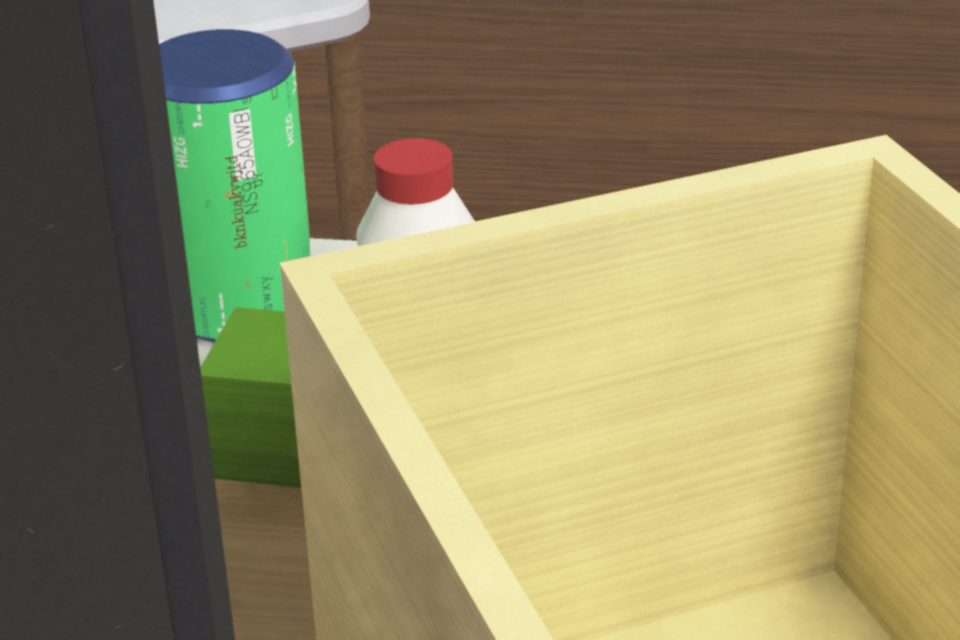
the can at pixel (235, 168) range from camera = 78.1 cm
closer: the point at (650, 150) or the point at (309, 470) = the point at (309, 470)
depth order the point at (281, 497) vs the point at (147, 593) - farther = the point at (281, 497)
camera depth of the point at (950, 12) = 261.1 cm
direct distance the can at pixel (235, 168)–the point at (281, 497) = 14.0 cm
